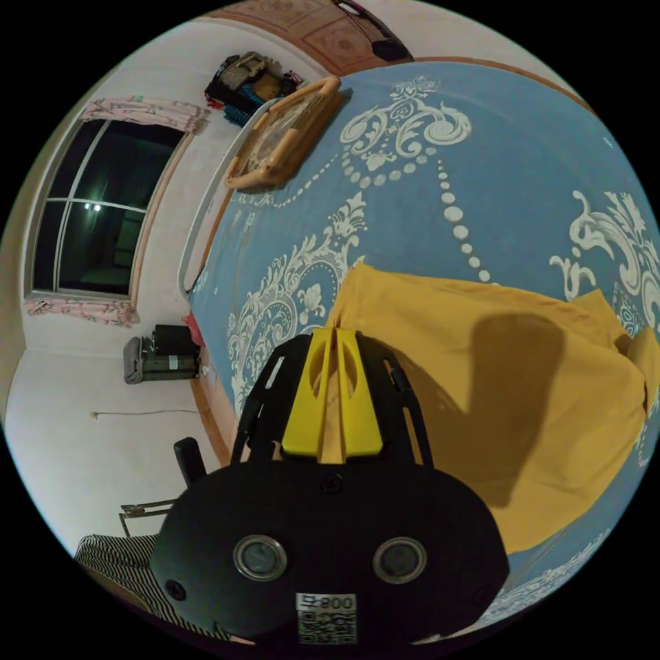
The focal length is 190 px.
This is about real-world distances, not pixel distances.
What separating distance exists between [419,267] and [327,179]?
299 mm

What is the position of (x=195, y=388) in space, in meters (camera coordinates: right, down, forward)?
(-2.607, 1.014, 3.018)

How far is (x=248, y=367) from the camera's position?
478 mm

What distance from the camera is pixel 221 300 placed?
2.052 feet

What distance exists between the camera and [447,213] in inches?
8.01

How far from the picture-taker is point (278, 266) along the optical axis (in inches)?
16.58

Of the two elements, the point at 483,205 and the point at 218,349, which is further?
the point at 218,349

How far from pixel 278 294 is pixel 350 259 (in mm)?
190

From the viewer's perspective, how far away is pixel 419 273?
231 millimetres

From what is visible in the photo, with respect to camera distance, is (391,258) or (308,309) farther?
(308,309)

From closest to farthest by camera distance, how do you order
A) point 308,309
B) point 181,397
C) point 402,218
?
1. point 402,218
2. point 308,309
3. point 181,397

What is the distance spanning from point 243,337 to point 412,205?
19.63 inches

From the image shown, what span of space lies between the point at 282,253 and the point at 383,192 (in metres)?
0.259

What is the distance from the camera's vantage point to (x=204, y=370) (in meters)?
2.939

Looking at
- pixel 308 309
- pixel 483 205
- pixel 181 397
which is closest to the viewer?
pixel 483 205

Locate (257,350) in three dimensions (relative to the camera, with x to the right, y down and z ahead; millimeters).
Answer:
(-188, 39, 455)

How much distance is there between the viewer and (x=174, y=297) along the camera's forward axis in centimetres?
271.2

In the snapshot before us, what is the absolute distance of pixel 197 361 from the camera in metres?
3.088

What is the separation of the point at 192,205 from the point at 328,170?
3.311 meters

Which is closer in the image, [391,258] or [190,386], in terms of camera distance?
[391,258]

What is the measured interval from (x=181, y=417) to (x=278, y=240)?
11.311 ft

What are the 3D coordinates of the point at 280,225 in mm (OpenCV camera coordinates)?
(-136, -276, 434)

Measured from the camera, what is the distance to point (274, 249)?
0.439m
